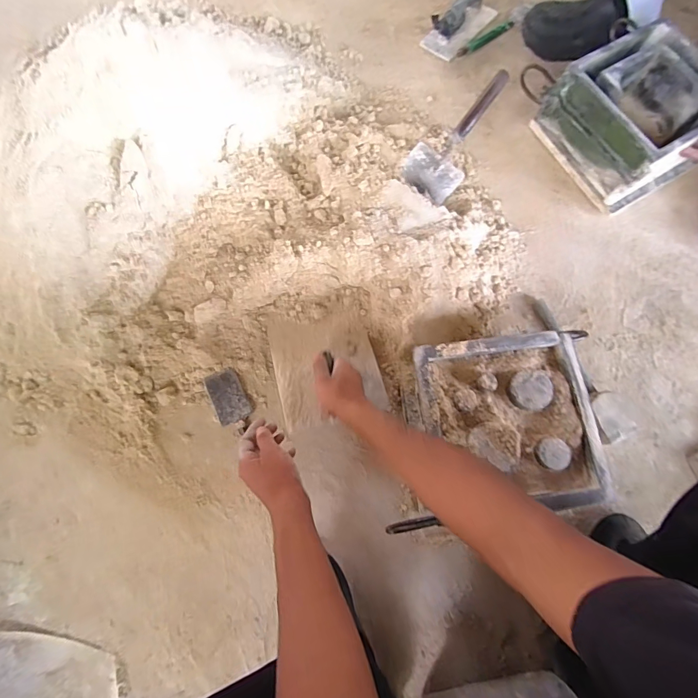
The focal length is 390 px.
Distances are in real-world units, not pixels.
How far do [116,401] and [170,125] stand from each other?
17.61 inches

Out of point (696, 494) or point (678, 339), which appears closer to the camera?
point (696, 494)

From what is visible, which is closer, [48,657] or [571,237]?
[48,657]

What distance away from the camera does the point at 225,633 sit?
0.58 meters

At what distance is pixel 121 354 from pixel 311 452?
13.89 inches

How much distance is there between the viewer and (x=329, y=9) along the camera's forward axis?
874mm

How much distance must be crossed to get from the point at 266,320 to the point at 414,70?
64.0cm

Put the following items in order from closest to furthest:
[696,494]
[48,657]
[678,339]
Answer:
[696,494]
[48,657]
[678,339]

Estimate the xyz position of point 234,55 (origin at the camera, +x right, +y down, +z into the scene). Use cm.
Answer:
(-18.9, -48.7, 65.1)

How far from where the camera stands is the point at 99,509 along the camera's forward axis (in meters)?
0.62

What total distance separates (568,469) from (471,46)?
85.5cm

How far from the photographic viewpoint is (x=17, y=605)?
0.59m

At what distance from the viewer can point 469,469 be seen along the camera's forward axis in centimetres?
38.4

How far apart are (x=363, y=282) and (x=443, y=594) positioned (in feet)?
1.68

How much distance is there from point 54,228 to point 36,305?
129 millimetres

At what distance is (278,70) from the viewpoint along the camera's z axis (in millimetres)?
695

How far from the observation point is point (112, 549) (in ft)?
2.00

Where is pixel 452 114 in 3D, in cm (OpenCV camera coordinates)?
(21.2, -48.0, 80.4)

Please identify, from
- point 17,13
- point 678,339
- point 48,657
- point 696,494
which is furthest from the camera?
point 17,13

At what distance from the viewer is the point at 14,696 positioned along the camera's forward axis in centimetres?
55.4

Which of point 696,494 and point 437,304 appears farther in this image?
point 437,304

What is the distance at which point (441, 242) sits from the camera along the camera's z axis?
636mm

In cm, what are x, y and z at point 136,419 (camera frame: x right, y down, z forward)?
(-34.6, 11.5, 63.8)
